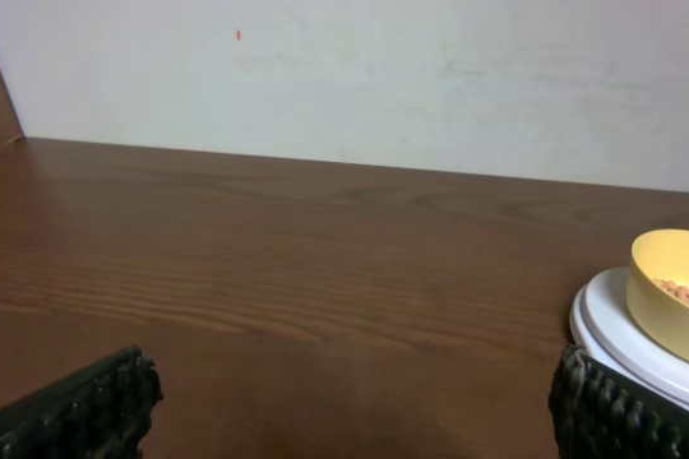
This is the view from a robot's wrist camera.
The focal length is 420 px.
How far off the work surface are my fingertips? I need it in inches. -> 6.3 inches
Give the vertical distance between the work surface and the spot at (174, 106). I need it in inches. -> 2.3 inches
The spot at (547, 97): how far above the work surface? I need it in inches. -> 4.2 inches
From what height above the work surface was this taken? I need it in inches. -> 9.4 inches
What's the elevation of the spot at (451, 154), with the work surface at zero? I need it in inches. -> 0.6 inches
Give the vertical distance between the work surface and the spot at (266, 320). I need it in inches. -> 0.0 inches
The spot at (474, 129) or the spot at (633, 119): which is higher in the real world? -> The spot at (633, 119)
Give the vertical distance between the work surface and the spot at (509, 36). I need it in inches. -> 7.0 inches
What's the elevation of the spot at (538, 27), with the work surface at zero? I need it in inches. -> 7.5 inches
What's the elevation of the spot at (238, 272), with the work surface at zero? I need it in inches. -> 0.0 inches
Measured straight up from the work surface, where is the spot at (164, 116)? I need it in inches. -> 1.7 inches
